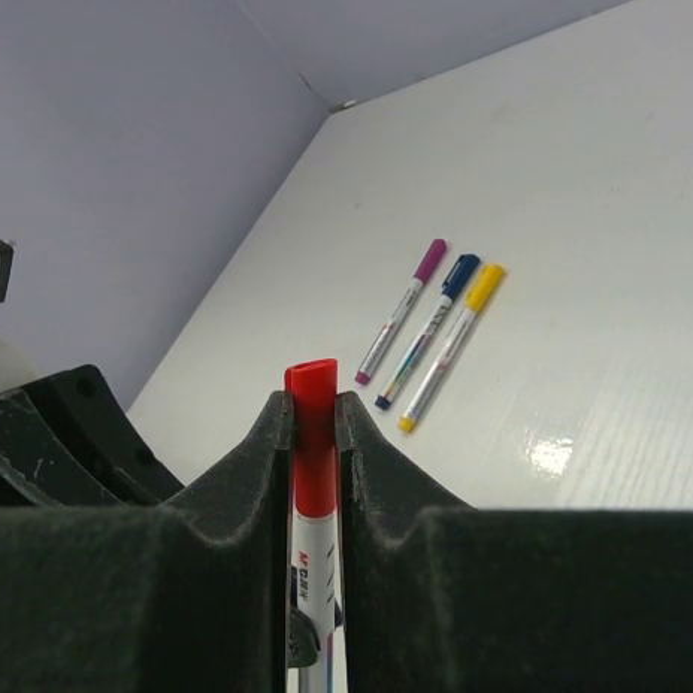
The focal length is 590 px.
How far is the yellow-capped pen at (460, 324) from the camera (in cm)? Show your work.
Actual size: about 13.9 cm
Endpoints: (400, 429), (496, 265)
Size in the image = sqrt((496 - 400)^2 + (429 - 265)^2) = 190 px
Depth = focal length * actual size / size in the image = 590 * 13.9 / 190 = 43.2 cm
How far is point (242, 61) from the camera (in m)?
0.85
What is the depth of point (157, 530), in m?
0.04
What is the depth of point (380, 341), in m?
0.47
